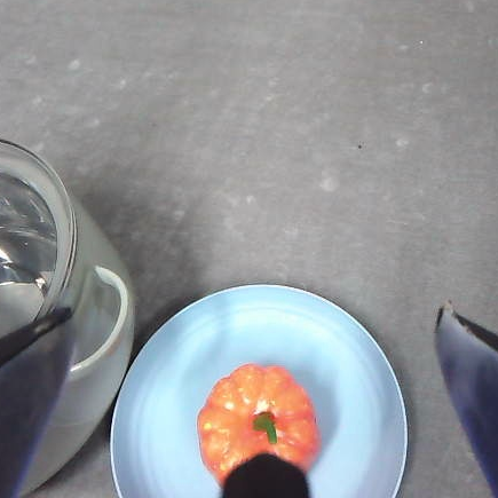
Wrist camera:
What's the planar correction from the current tool axis to the blue plate located at (292,329)? Right 2.8 centimeters / down 15.1 centimeters
To aim straight at the orange pumpkin located at (257,411), how far up or down in the end effector's frame should the gripper travel? Down 15.1 centimeters
Is the blue plate located at (292,329) beyond where the jaws end up after a 29 centimeters advance along their pointing direction? Nope
